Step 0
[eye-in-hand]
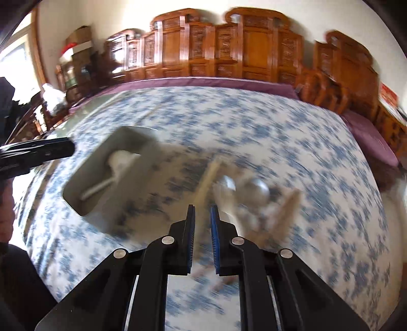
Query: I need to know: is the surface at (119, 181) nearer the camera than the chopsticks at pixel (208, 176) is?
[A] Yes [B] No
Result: A
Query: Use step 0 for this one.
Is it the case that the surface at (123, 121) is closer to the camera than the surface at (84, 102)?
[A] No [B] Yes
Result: B
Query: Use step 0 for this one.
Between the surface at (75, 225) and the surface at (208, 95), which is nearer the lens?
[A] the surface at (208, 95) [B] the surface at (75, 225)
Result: B
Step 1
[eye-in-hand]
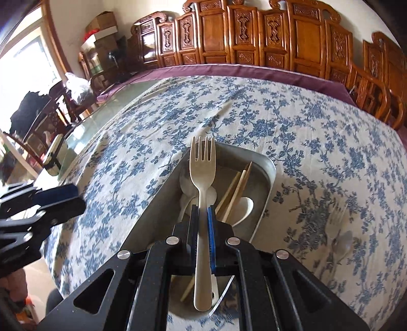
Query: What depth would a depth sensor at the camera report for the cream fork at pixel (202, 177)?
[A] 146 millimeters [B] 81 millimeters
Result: A
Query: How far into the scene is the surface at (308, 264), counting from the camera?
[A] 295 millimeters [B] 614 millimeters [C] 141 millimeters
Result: C
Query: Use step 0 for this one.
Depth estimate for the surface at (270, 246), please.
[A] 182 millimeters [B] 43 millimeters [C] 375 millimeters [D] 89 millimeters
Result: A
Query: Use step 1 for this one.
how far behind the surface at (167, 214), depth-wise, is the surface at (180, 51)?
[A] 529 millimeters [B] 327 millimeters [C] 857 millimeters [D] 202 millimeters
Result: C
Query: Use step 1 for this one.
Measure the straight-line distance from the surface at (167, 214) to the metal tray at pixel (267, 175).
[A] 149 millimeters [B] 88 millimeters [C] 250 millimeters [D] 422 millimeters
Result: A
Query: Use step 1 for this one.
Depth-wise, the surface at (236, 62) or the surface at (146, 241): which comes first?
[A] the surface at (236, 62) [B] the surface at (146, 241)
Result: B
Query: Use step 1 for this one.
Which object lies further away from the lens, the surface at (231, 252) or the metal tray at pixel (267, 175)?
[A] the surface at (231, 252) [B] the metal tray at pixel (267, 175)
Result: B
